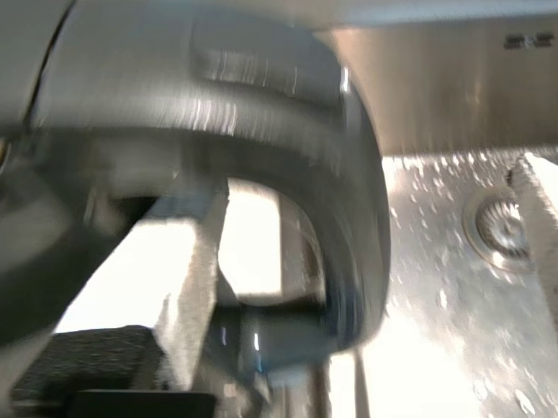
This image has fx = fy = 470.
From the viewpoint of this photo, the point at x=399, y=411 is 463 mm away.
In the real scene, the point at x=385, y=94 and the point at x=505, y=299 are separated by 263 mm, point to point.
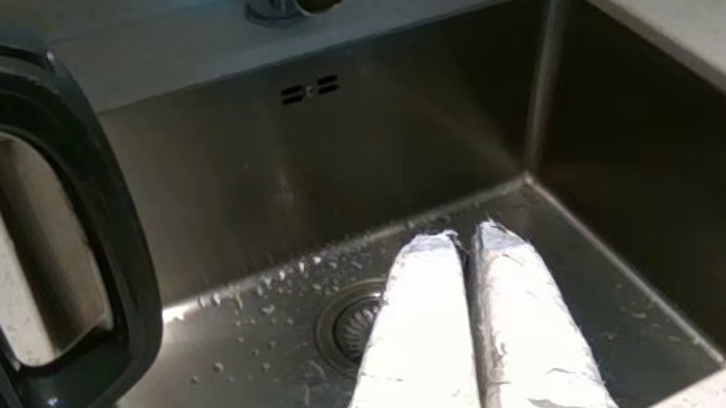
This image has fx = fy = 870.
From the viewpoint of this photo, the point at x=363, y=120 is 752 mm away.
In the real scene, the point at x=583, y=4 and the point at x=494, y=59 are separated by 88 mm, point to point.
